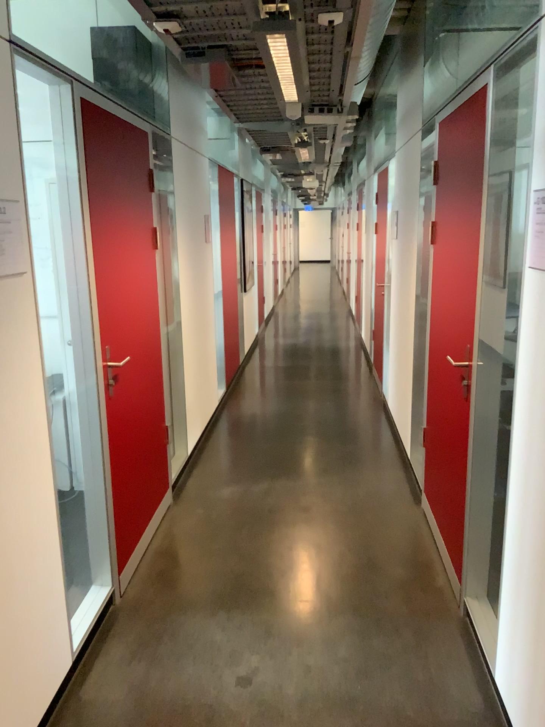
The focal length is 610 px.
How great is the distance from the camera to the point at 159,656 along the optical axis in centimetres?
234

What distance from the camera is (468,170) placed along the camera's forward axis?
8.07 feet

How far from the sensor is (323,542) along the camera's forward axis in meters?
3.16

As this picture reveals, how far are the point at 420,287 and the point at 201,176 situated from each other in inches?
78.8

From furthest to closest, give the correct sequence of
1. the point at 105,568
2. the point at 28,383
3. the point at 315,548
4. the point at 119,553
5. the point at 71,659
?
the point at 315,548 > the point at 119,553 > the point at 105,568 > the point at 71,659 > the point at 28,383

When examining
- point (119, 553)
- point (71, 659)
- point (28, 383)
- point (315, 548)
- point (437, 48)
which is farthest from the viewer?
point (437, 48)

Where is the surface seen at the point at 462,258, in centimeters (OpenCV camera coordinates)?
(82, -41, 259)

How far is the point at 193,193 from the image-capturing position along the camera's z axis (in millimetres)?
4430

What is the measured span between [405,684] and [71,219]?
2.11m

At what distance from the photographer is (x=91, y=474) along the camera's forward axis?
2496 mm

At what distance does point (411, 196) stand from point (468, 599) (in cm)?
239

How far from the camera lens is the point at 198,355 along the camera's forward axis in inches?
181

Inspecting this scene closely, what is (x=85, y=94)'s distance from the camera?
236 cm

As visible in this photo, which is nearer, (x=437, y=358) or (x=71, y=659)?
(x=71, y=659)

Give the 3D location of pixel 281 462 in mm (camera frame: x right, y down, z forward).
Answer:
(68, 749, 4238)

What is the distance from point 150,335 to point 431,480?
165 centimetres

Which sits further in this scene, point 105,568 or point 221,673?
point 105,568

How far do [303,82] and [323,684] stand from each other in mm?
2606

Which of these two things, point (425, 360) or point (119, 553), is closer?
point (119, 553)

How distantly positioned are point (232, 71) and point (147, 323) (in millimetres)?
1326

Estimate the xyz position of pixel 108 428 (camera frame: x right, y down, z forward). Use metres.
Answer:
(-0.69, 0.31, 2.57)

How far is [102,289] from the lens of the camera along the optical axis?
2525mm

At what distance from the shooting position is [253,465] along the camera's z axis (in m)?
4.20
